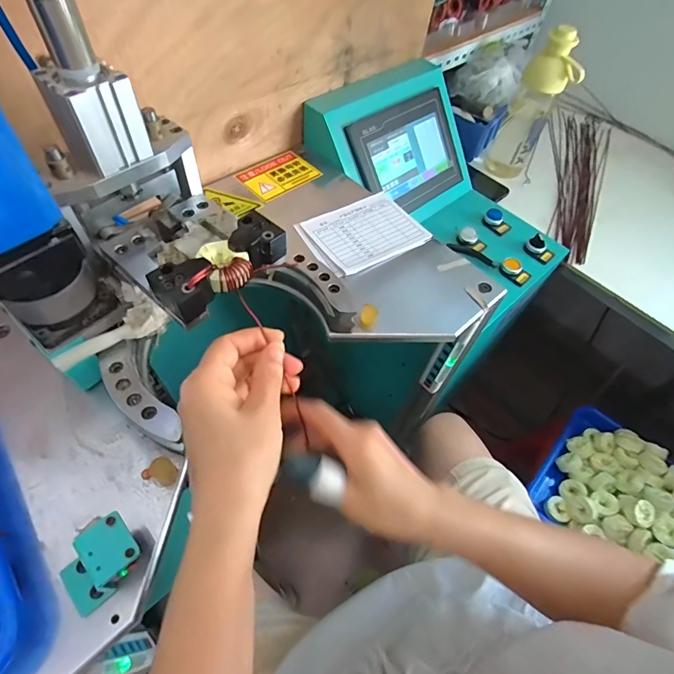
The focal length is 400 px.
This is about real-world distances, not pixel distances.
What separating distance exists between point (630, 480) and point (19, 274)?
0.813 metres

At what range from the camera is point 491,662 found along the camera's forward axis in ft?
0.959

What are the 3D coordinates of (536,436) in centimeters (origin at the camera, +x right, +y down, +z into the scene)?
(54.5, 27.4, 109.8)

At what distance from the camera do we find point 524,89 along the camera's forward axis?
2.383 ft

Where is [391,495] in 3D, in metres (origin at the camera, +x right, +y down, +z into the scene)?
(0.041, 0.118, 0.300)

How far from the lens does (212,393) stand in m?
0.239

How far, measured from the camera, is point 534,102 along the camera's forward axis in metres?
0.716

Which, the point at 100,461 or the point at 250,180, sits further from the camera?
the point at 250,180

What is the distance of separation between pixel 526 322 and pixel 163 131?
1.371m

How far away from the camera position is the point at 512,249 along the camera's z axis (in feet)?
2.068

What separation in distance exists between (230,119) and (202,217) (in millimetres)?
225

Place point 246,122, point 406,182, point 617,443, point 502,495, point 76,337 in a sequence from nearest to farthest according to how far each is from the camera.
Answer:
point 76,337
point 246,122
point 502,495
point 406,182
point 617,443

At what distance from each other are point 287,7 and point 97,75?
29.4 centimetres

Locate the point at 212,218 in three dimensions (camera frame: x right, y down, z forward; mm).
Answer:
(-104, -99, 334)

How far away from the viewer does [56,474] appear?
0.999ft

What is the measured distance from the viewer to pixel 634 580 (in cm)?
30.1

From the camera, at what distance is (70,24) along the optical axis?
0.231 m

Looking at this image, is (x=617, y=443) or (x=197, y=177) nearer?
(x=197, y=177)

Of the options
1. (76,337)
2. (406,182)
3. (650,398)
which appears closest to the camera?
(76,337)

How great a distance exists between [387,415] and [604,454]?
1.302ft

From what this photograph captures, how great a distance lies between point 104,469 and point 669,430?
144.8 cm

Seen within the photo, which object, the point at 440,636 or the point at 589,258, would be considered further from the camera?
the point at 589,258

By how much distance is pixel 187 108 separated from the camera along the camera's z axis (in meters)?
0.441
